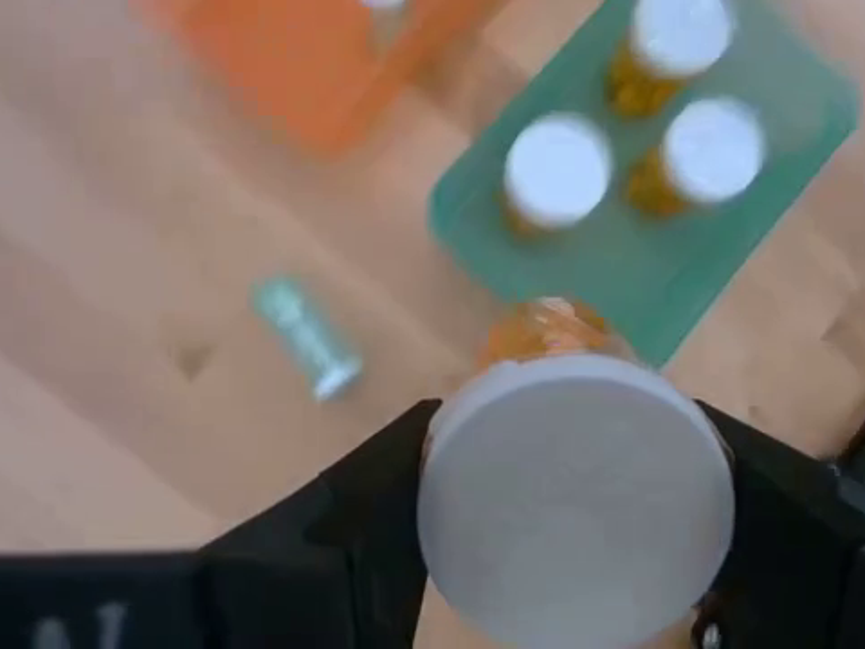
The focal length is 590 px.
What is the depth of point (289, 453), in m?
0.301
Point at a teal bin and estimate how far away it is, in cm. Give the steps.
Position in the image: (647, 269)
Edges: (539, 76), (754, 248)
Size in the image = sqrt((754 - 539)^2 + (248 - 76)^2) = 275 px
Physical size: about 15.6 cm
Depth = focal length * physical size / size in the image = 590 * 15.6 / 275 = 33.5 cm
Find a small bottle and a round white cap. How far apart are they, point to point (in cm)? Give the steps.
Small bottle: pixel (700, 170), depth: about 26.1 cm
Round white cap: pixel (559, 161), depth: about 25.5 cm
Gap in the image plane: about 6.3 cm
Depth gap = 26.1 - 25.5 = 0.6 cm
Straight-line distance = sqrt(gap in the image plane^2 + depth gap^2) = sqrt(6.3^2 + 0.6^2) = 6.3 cm
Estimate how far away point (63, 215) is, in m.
0.291
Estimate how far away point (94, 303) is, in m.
0.291
